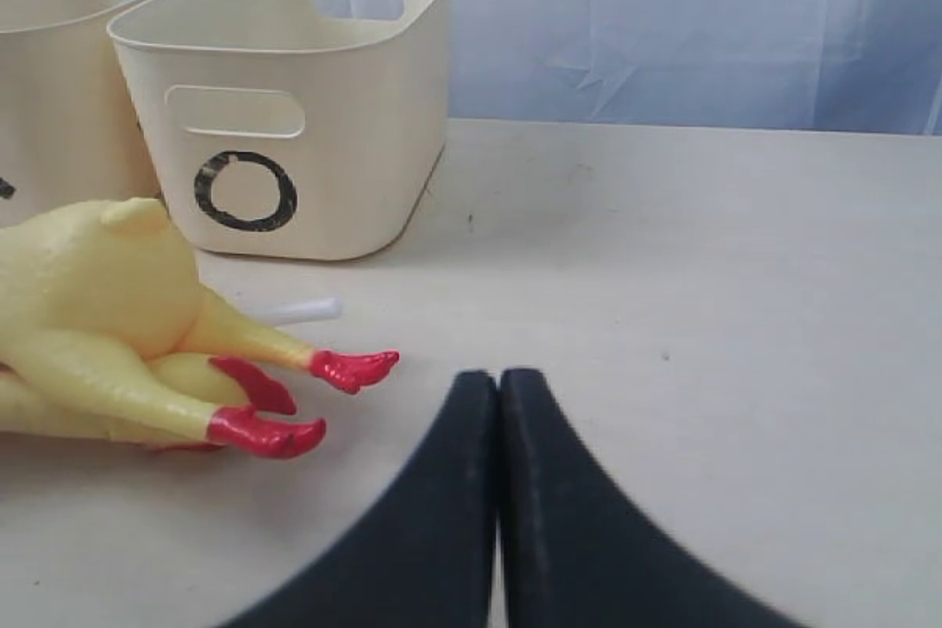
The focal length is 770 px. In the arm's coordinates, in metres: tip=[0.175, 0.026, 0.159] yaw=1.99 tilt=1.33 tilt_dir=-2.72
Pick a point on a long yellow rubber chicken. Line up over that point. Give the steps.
Long yellow rubber chicken: at (122, 353)
Where the gripper would land: below the picture
Offset right in the picture ≈ -0.150 m
Offset up in the picture ≈ 0.148 m
Picture right, in the arm's axes = (cos(yaw), sin(yaw)) = (cos(1.99), sin(1.99)) = (-0.407, 0.913)
Picture up, in the arm's axes = (-sin(yaw), cos(yaw)) = (-0.913, -0.407)
Move = offset right × picture right + offset up × picture up = -0.150 × (-0.407, 0.913) + 0.148 × (-0.913, -0.407) = (-0.074, -0.197) m
Goal = tip + move = (0.175, 0.026) + (-0.074, -0.197) = (0.101, -0.171) m
Distance to move = √((-0.074)² + (-0.197)²) = 0.210 m
Already lined up (within 0.02 m)? 0.210 ≥ 0.02, so no
